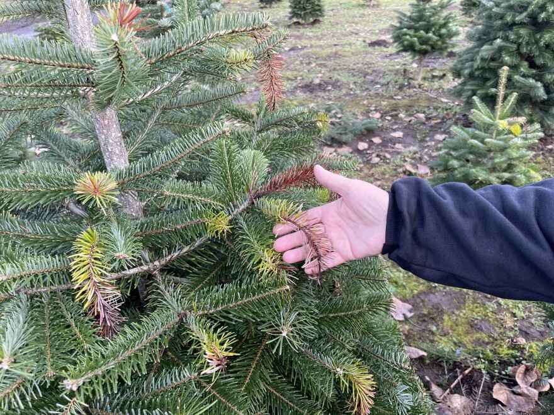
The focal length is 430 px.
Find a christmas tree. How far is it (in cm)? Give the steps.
Location: (491, 146)
Endpoints: (438, 182), (524, 118)
Apparent size = √((524 - 438)² + (182 - 118)²) = 107 px
Real size ≈ 36.2 cm
Depth = focal length · real size / apparent size = 430 · 36.2 / 107 = 145.5 cm
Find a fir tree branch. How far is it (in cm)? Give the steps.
Location: (123, 356)
Endpoints: (67, 387), (182, 318)
Apparent size = √((182 - 67)² + (387 - 318)²) = 134 px
Real size ≈ 13.9 cm
Depth = focal length · real size / apparent size = 430 · 13.9 / 134 = 44.6 cm
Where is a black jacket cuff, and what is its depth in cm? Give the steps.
Location: (392, 226)
Endpoints: (390, 253), (393, 192)
Apparent size = √((393 - 390)² + (253 - 192)²) = 61 px
Real size ≈ 9.2 cm
Depth = focal length · real size / apparent size = 430 · 9.2 / 61 = 64.9 cm
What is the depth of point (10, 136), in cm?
64.7
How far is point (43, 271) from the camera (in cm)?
48.5
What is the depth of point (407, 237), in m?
0.637
